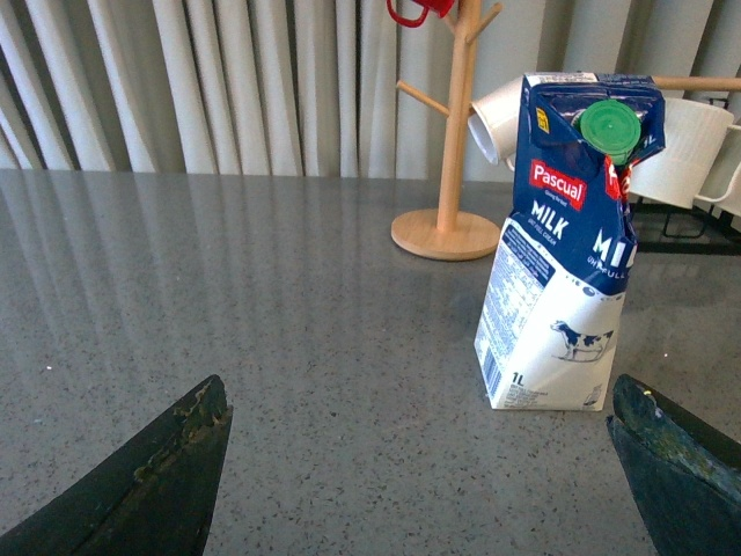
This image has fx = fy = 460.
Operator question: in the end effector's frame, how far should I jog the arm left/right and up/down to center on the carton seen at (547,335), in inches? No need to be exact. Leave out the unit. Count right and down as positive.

[4, 3]

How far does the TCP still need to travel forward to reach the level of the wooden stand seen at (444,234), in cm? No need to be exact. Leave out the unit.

40

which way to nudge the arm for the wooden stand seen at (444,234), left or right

right

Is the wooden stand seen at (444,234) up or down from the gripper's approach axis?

down

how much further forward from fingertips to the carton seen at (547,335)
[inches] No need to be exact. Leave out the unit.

5

